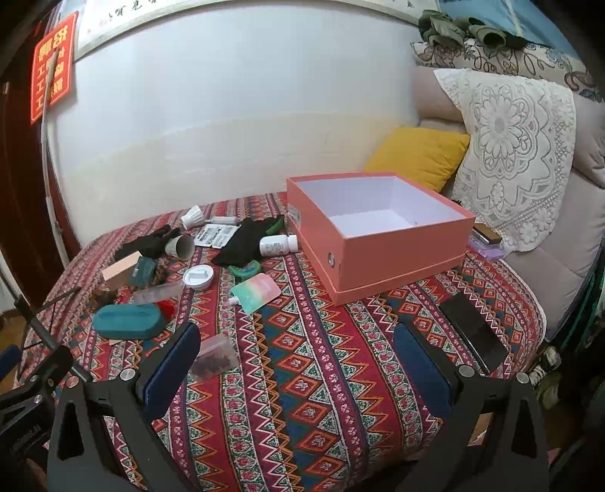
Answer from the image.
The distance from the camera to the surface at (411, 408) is 224mm.
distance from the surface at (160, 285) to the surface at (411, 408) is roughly 505mm
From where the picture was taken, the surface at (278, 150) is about 825mm away.
